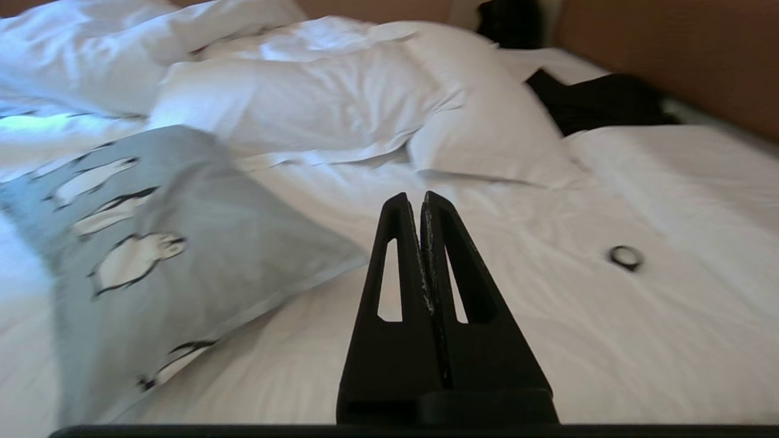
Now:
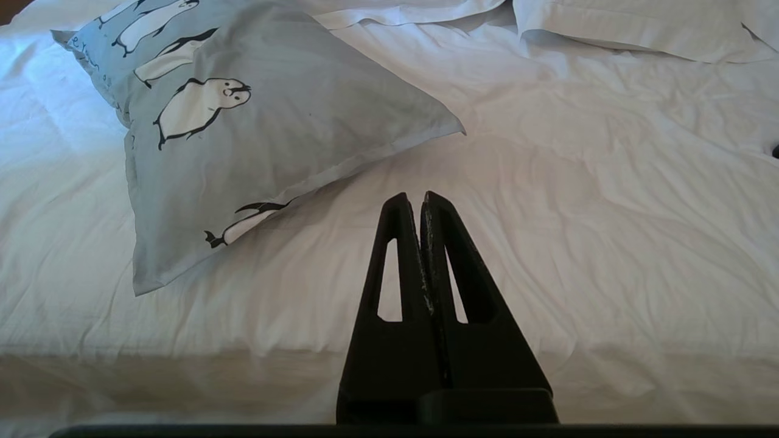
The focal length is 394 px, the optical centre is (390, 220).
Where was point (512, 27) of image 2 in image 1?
[409, 164]
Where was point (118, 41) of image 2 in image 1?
[52, 196]
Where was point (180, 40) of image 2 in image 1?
[119, 197]
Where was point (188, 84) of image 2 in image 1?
[128, 239]
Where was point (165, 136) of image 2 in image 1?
[102, 288]
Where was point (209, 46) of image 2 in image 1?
[149, 204]
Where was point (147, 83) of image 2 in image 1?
[84, 237]
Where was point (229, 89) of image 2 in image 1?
[167, 241]
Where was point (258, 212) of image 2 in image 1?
[191, 350]
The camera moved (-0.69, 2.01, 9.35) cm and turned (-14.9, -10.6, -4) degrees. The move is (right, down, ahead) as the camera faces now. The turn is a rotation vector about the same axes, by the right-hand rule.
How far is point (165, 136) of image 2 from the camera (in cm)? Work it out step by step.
In image 1: (102, 288)
Lens distortion: small
Without the rotation = (102, 288) rotated by (14.9, 10.6, 4) degrees = (202, 167)
Disparity in x = 202 - 165 = 37 px
Pixels from centre = 202 - 390 = -188 px
Depth = (focal length · move right - pixels from centre · move ahead) / disparity = (394 · (-0.69) - (-188) · 9.35) / 37 = (-271.86 - (-1757.8)) / 37 = 1485.94 / 37 = 40.2 cm
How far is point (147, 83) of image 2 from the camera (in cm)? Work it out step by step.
In image 1: (84, 237)
Lens distortion: small
Without the rotation = (84, 237) rotated by (14.9, 10.6, 4) degrees = (184, 120)
Disparity in x = 184 - 147 = 37 px
Pixels from centre = 184 - 390 = -206 px
Depth = (focal length · move right - pixels from centre · move ahead) / disparity = (394 · (-0.69) - (-206) · 9.35) / 37 = (-271.86 - (-1926.1)) / 37 = 1654.24 / 37 = 44.7 cm
